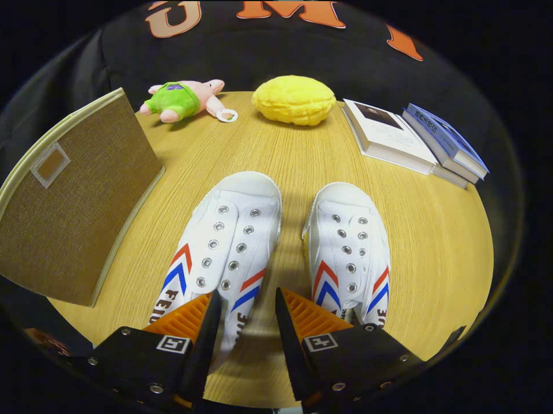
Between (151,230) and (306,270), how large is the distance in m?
0.185

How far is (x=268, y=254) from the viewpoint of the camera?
15.1cm

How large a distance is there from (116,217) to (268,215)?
18.6 centimetres

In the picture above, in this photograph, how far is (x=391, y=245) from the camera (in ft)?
0.646

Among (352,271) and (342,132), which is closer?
(352,271)

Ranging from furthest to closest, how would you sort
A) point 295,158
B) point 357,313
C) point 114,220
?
point 295,158 > point 114,220 > point 357,313

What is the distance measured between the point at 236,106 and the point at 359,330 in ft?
1.619

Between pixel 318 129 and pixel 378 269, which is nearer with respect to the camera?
pixel 378 269

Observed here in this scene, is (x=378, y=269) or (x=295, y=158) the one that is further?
(x=295, y=158)

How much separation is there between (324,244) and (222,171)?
0.175 m

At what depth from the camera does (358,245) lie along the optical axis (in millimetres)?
152

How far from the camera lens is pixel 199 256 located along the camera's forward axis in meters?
0.139

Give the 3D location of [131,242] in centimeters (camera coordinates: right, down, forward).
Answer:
(-17.7, 4.9, 17.8)

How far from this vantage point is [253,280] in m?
0.134

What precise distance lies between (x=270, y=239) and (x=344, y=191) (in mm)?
98

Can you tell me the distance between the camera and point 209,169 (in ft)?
0.818

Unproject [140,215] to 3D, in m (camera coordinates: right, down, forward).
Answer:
(-0.176, 0.012, 0.200)

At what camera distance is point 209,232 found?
0.502 feet

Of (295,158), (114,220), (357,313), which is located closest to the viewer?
(357,313)

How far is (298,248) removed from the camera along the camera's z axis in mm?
188

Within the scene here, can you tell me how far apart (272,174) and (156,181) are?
0.168 m

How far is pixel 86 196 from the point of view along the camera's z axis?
0.391 feet

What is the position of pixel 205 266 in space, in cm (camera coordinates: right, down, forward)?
(-5.5, 5.4, 13.5)
